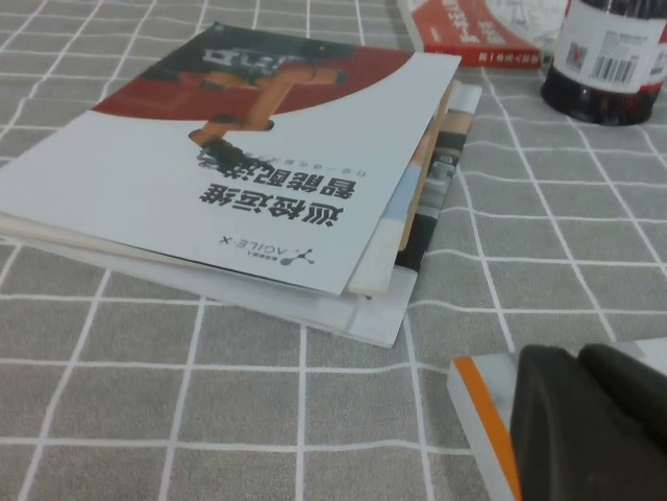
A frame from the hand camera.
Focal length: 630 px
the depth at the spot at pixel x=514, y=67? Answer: 0.538 m from the camera.
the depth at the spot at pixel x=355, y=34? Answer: 0.579 m from the camera.
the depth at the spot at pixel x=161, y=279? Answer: 0.315 m from the camera.
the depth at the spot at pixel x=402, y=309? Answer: 0.305 m from the camera.
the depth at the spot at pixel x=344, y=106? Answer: 0.437 m from the camera.
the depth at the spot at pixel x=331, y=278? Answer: 0.295 m from the camera.
